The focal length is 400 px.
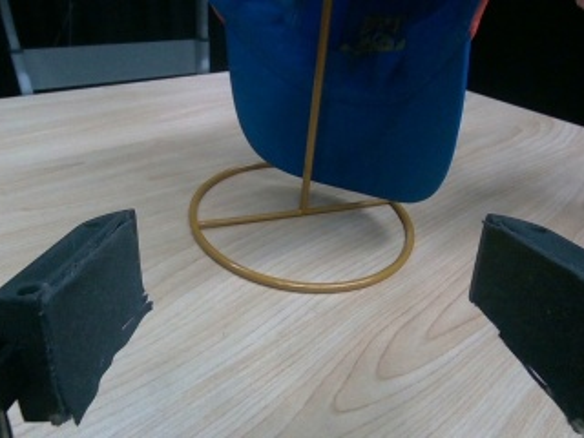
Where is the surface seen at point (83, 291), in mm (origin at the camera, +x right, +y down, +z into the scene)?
(-37, 13, 68)

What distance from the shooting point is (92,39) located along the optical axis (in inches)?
69.36

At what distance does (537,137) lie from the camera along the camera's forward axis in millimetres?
485

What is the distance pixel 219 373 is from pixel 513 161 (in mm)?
376

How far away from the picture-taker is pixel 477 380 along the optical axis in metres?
0.190

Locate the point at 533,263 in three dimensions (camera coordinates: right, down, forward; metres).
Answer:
(0.046, 0.009, 0.078)

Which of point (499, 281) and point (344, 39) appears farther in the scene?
point (344, 39)

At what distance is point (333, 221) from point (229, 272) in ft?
0.302

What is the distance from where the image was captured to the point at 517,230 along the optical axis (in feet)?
0.281

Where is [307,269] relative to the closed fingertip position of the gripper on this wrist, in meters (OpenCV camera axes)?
(0.006, 0.023, 0.128)

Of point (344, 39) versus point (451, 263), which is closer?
point (344, 39)

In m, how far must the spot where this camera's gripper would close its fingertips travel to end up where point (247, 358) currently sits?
0.095

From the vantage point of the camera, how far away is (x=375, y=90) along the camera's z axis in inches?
9.40

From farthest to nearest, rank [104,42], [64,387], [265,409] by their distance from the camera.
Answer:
[104,42] > [265,409] > [64,387]

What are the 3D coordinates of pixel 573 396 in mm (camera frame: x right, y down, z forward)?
(48, 31, 70)

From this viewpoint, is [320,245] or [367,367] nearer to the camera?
[367,367]

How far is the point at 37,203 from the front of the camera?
0.267 m

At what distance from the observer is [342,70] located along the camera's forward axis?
0.808 feet

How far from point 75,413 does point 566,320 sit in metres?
0.087

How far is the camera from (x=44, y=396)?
0.204 feet

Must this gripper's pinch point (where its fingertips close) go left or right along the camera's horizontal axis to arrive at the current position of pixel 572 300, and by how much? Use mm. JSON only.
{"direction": "right", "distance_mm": 45}

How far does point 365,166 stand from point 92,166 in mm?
219

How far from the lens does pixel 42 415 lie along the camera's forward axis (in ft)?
0.208

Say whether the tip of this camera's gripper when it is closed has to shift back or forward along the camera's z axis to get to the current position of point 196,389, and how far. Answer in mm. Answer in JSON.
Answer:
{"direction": "forward", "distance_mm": 55}

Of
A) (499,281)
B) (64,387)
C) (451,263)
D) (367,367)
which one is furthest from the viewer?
(451,263)
